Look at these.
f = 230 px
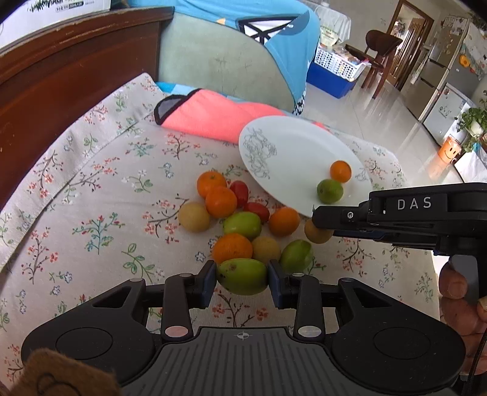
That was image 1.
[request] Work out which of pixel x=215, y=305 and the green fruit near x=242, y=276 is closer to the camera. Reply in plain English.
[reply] Looks like the green fruit near x=242, y=276.
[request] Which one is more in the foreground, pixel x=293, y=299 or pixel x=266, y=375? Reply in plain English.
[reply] Pixel x=266, y=375, by the look of it.
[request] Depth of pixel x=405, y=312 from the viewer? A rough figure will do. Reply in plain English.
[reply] Pixel x=405, y=312 sits about 60 mm away.
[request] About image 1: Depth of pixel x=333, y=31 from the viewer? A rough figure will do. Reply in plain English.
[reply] The depth is 1205 mm.
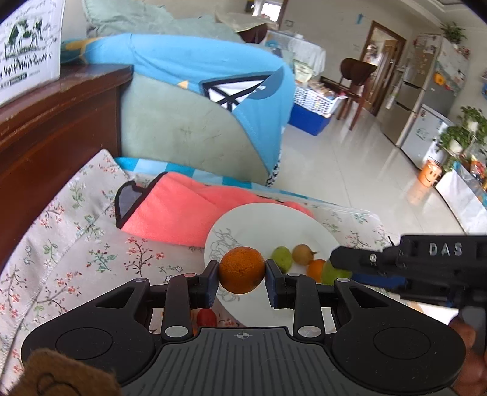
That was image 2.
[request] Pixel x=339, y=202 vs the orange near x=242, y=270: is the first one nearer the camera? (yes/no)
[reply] No.
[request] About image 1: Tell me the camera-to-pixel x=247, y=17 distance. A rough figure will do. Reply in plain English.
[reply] 306 mm or so.
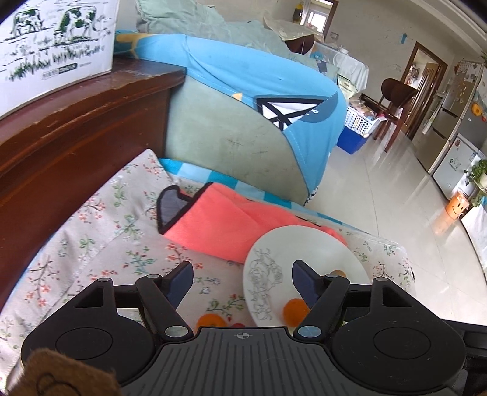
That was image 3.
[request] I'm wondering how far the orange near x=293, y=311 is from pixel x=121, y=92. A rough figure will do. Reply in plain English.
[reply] Straight line: 333 mm.
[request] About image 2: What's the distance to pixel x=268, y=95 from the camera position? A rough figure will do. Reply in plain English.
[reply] The camera is 332 mm from pixel x=268, y=95.
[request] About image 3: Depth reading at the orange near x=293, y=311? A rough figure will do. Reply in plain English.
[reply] It's about 232 mm away.
